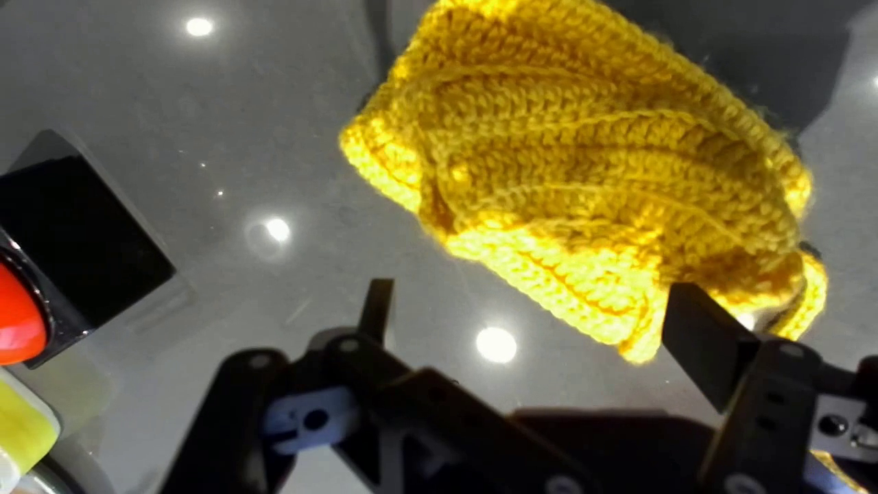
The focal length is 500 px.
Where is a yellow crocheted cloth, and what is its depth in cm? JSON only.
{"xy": [592, 173], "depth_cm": 17.1}
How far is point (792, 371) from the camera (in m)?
0.107
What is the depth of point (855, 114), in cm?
20.6
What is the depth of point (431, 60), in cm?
18.1
